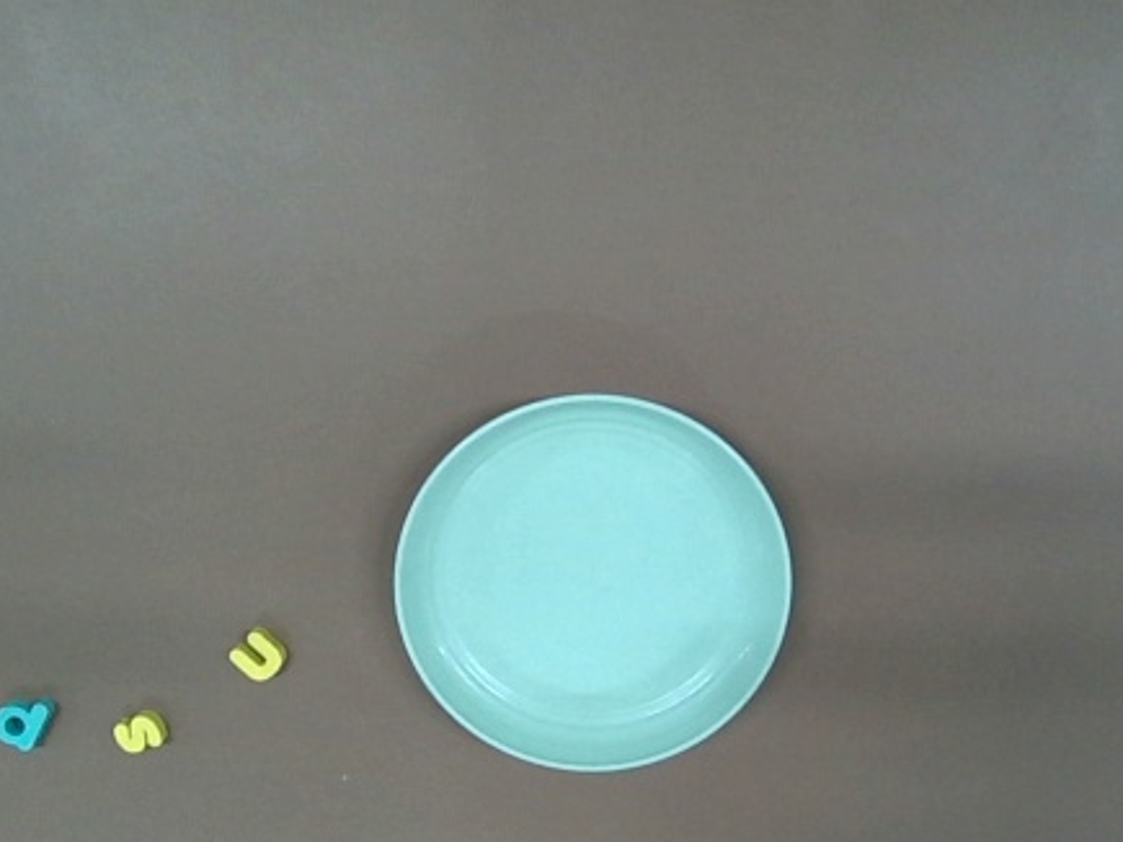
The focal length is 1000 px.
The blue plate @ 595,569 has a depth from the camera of 20.4in.
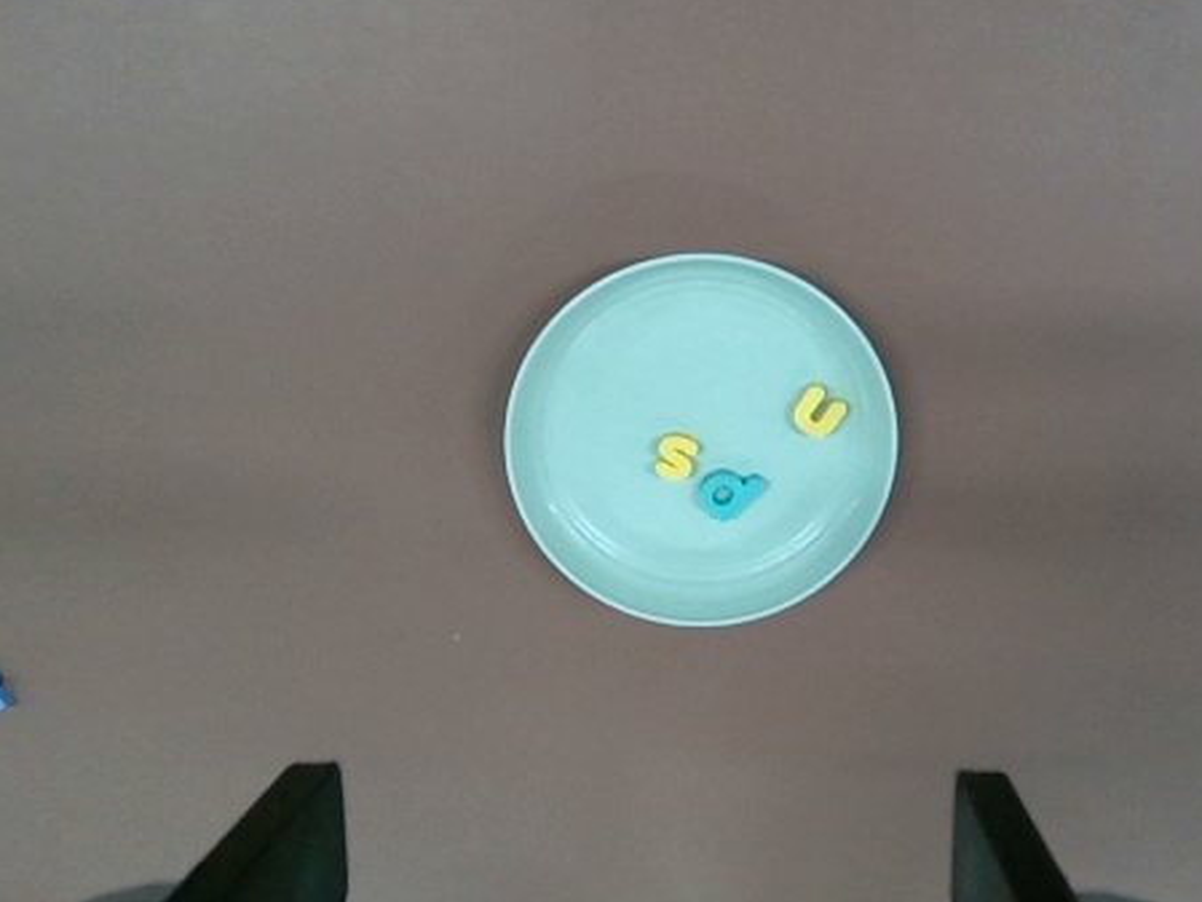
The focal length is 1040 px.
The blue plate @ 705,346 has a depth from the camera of 20.8in.
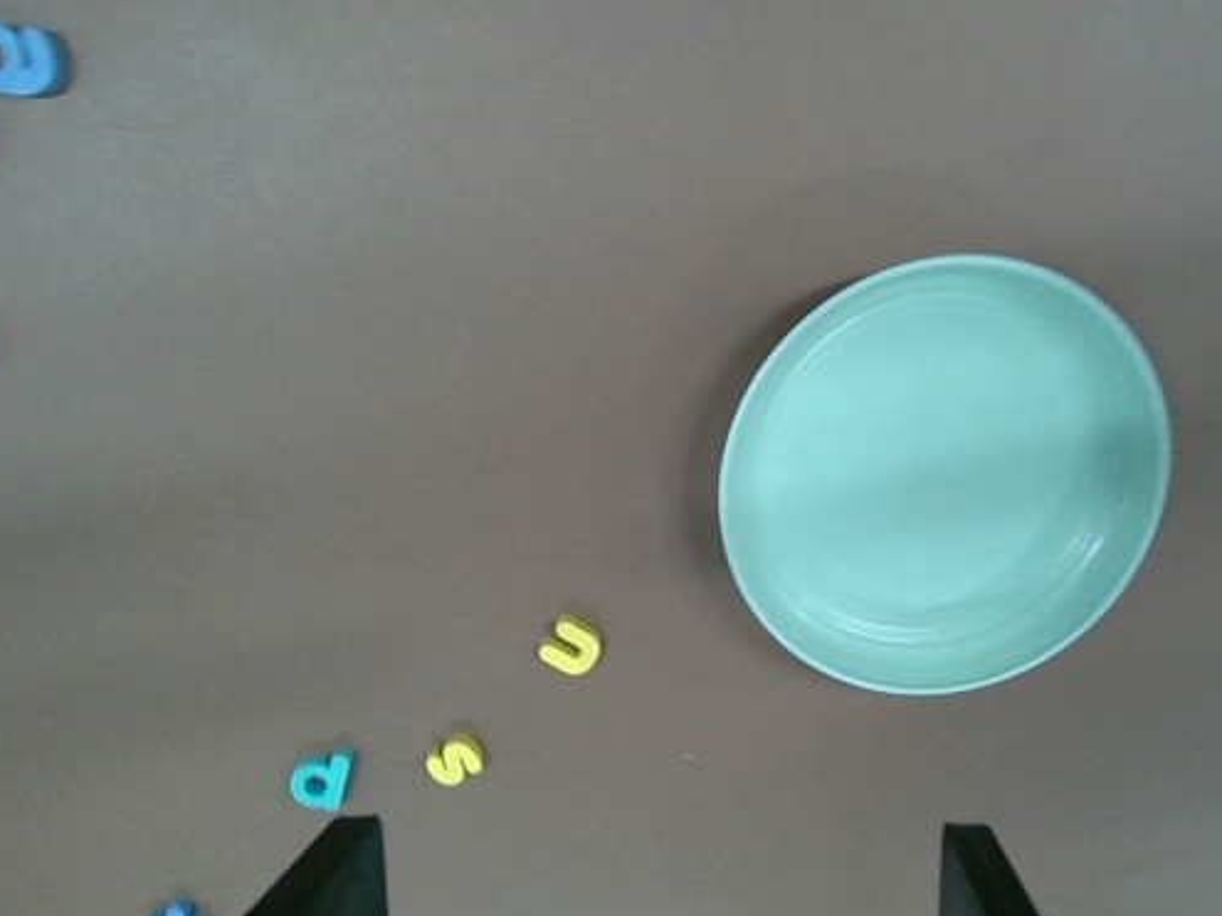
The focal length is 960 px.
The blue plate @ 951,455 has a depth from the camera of 16.9in.
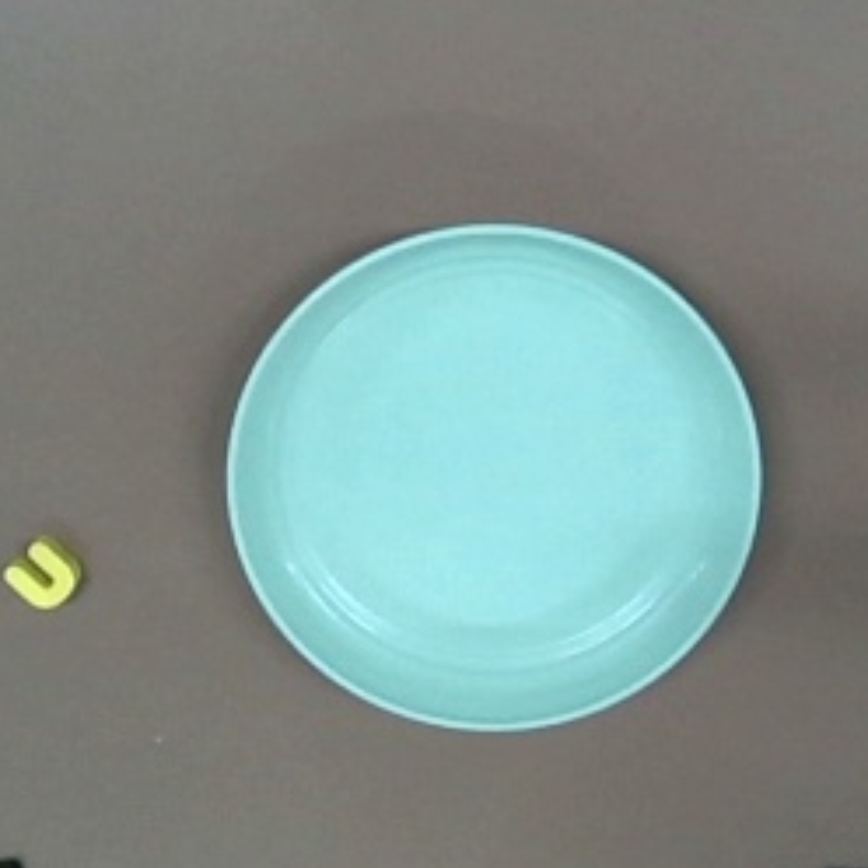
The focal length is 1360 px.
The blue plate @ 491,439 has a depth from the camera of 20.4in.
